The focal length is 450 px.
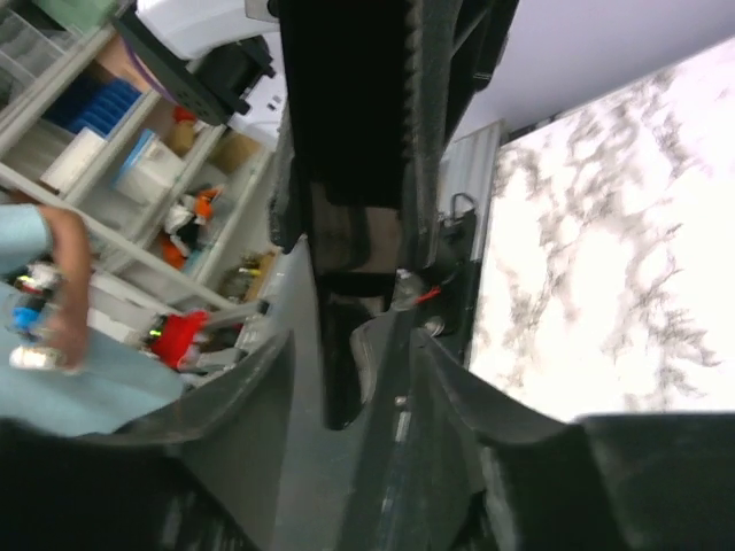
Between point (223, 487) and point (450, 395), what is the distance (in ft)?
0.15

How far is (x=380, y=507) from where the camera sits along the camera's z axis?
488 mm

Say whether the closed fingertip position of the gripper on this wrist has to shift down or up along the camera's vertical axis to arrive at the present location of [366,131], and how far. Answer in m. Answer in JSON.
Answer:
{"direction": "up", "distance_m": 0.045}

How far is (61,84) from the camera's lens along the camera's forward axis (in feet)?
6.19

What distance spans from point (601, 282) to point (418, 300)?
0.789 feet

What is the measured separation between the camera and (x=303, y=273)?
3.031ft

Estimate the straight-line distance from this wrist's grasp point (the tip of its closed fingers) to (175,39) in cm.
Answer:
34.1

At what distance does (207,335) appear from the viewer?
3.603 ft

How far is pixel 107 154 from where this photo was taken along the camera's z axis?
1.95 metres

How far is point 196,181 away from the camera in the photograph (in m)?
2.37

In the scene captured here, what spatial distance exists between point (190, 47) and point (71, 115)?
2099mm

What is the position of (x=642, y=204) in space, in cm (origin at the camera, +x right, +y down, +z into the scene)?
(28.6, -7.7, 47.0)

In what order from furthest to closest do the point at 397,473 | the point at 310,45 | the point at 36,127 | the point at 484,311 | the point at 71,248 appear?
the point at 36,127, the point at 71,248, the point at 484,311, the point at 397,473, the point at 310,45

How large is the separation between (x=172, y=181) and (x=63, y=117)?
528 mm

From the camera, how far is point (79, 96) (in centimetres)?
204.5

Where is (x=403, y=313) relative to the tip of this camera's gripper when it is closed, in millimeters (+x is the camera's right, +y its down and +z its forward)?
(52, 31, 487)

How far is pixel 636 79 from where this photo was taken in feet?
1.97

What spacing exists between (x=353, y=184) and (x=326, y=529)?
54.2 centimetres

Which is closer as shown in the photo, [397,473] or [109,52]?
[397,473]

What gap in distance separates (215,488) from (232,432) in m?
0.01

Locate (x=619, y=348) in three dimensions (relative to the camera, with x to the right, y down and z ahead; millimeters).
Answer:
(225, 64, 405)

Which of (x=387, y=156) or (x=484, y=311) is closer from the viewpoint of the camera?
(x=387, y=156)

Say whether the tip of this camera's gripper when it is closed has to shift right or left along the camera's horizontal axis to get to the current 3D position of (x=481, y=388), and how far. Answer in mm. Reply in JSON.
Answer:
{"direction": "right", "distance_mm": 29}

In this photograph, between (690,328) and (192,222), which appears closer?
(690,328)

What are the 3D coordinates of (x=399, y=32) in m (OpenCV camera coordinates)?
(0.005, -0.041, 0.076)

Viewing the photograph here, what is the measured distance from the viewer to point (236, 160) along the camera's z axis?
8.511 ft

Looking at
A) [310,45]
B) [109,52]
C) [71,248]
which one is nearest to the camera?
[310,45]
